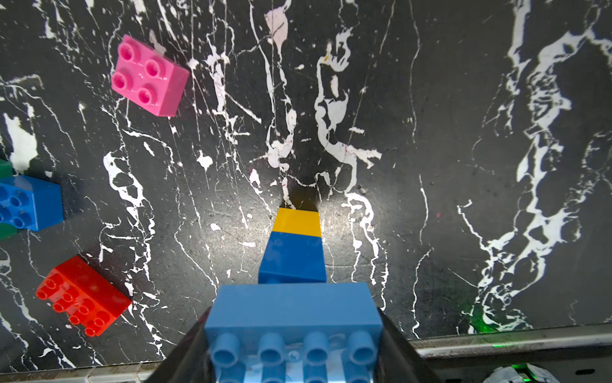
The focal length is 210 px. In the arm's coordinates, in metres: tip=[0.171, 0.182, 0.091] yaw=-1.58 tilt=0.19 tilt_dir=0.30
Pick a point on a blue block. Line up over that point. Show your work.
Blue block: pixel (294, 261)
Going straight down, the gripper lands at: (298, 316)
Error right in the image ≈ -0.003 m
Error up in the image ≈ 0.011 m
Image right, in the arm's axes = (cos(yaw), sin(yaw)) = (cos(-1.58), sin(-1.58)) = (-0.009, -1.000)
Image up, in the arm's axes = (-sin(yaw), cos(yaw)) = (1.000, -0.009)
Move = error right · image right + error up · image up = -0.003 · (-0.009, -1.000) + 0.011 · (1.000, -0.009) = (0.011, 0.003) m
New position = tip + move = (0.171, 0.182) + (0.011, 0.003) = (0.182, 0.185) m
Length of the move = √(0.011² + 0.003²) = 0.011 m
Lined up before the move (within 0.02 m)? 0.011 < 0.02, so yes
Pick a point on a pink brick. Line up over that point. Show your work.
Pink brick: pixel (149, 80)
Going straight down, the gripper lands at: (298, 316)
Error right in the image ≈ -0.097 m
Error up in the image ≈ 0.101 m
Image right, in the arm's axes = (cos(yaw), sin(yaw)) = (cos(-1.58), sin(-1.58)) = (-0.009, -1.000)
Image up, in the arm's axes = (-sin(yaw), cos(yaw)) = (1.000, -0.009)
Move = error right · image right + error up · image up = -0.097 · (-0.009, -1.000) + 0.101 · (1.000, -0.009) = (0.102, 0.096) m
New position = tip + move = (0.171, 0.182) + (0.102, 0.096) = (0.273, 0.278) m
Length of the move = √(0.102² + 0.096²) = 0.140 m
Lined up before the move (within 0.02 m)? 0.140 ≥ 0.02, so no
